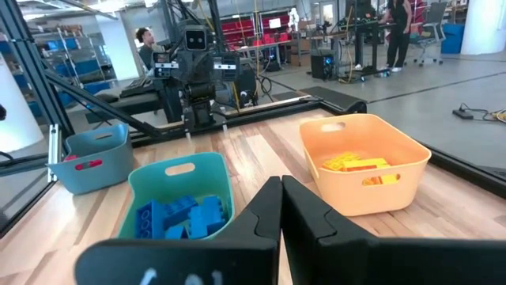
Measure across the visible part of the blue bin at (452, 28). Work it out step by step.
True span ≈ 52.6 cm
Edge pixels: (451, 53), (453, 24)
Apparent span = sqrt((453 - 451)^2 + (53 - 24)^2) = 29 px
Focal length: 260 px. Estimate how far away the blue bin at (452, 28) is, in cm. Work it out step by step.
Depth = focal length * true span / apparent span = 260 * 52.6 / 29 = 471.6 cm
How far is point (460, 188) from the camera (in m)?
0.369
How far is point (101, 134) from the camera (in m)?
0.658
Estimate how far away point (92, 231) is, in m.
0.396
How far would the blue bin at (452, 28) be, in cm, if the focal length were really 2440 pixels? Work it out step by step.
Depth = focal length * true span / apparent span = 2440 * 52.6 / 29 = 4425.7 cm
